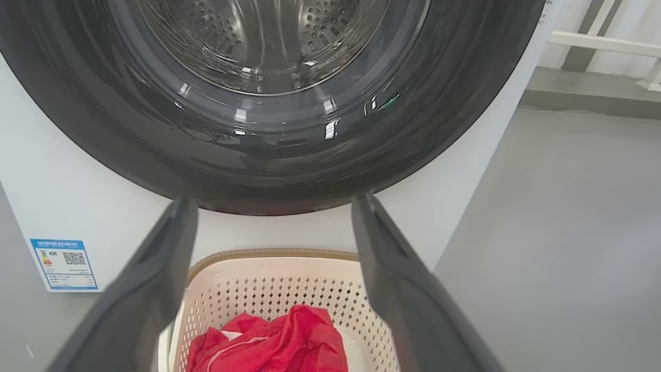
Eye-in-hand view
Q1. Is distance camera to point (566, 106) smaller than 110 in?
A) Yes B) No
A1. A

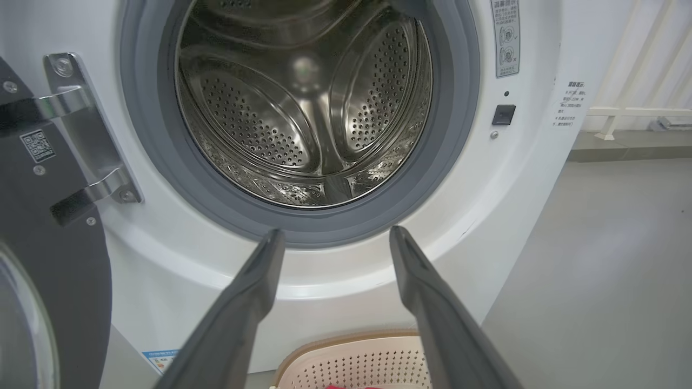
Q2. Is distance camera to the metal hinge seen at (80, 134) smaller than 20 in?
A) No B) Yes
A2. B

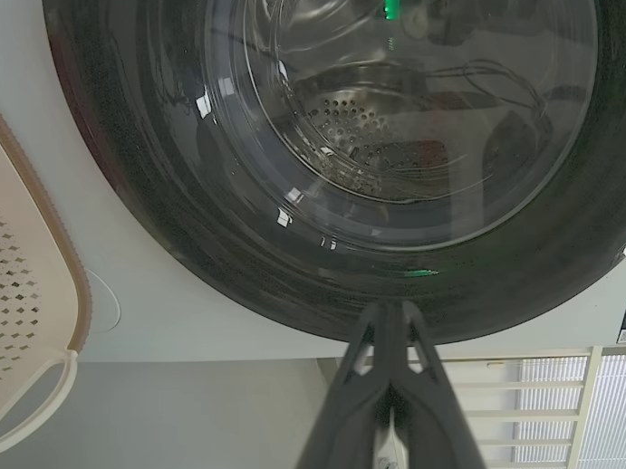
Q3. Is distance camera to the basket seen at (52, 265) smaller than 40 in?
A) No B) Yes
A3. B

